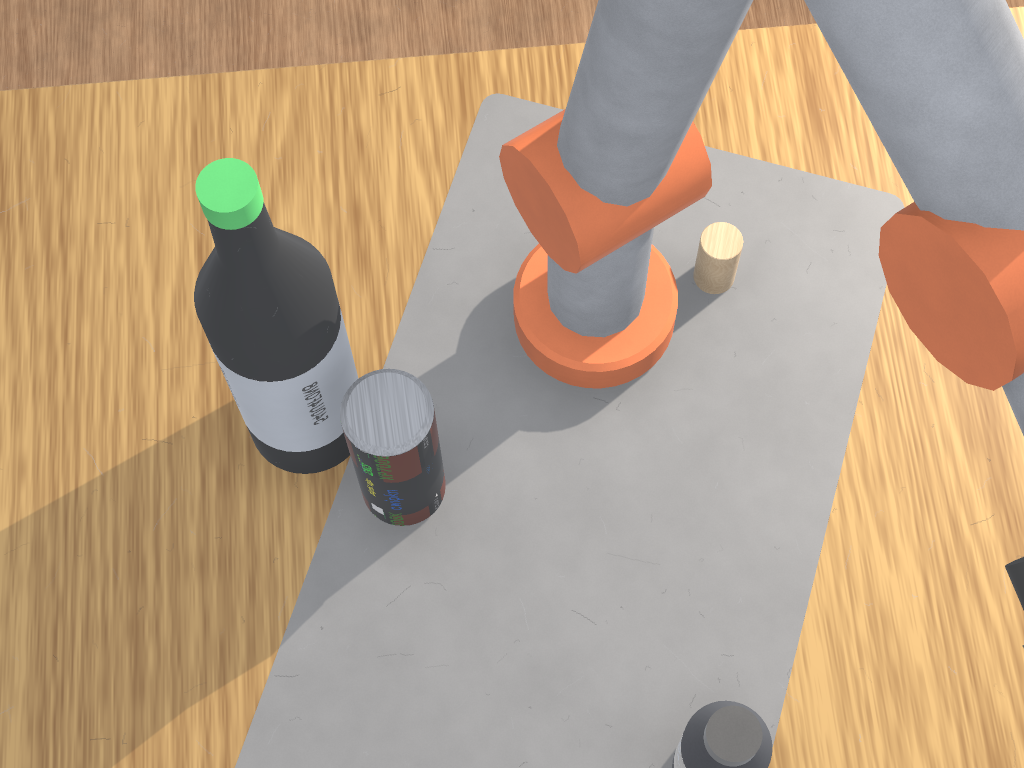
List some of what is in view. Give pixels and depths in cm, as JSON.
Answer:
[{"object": "bottle", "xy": [273, 324], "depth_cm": 85.6}]

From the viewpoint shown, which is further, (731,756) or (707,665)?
(707,665)

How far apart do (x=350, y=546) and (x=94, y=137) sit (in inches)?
14.02

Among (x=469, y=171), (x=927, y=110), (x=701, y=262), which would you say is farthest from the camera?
(x=469, y=171)

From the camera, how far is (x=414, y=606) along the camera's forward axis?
100.6cm

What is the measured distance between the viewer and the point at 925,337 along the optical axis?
26.70 inches

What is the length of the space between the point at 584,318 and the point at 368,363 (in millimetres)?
153

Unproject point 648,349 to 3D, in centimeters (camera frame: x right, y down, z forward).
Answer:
(8.7, -2.2, 103.5)

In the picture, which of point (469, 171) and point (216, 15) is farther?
point (216, 15)

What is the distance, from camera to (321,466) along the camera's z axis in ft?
3.39

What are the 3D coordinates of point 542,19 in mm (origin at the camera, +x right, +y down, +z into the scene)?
(42, -496, 2215)

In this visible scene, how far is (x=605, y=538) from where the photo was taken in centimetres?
102.1

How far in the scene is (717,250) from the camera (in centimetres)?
104.3

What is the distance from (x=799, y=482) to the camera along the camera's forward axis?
1.03 m

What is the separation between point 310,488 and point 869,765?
0.38 meters

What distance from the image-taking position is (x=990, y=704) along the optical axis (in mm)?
977

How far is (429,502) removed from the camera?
1.00m

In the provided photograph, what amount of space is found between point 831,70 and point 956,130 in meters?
0.58
